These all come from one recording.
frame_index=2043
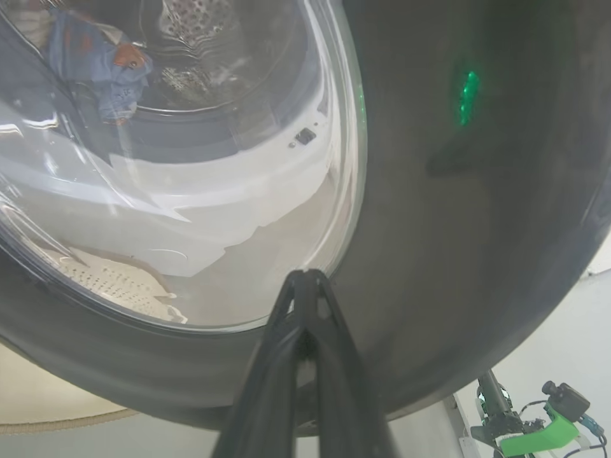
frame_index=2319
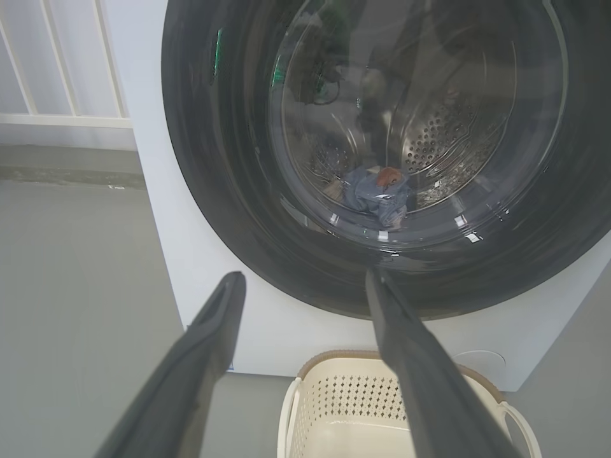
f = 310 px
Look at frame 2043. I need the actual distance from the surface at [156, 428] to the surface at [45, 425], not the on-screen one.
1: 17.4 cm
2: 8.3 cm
1
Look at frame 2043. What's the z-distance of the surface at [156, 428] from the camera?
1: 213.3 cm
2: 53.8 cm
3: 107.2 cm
2
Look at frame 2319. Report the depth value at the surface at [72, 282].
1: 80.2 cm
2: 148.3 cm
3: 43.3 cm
1
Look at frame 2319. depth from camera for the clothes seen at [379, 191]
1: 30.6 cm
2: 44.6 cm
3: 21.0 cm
2
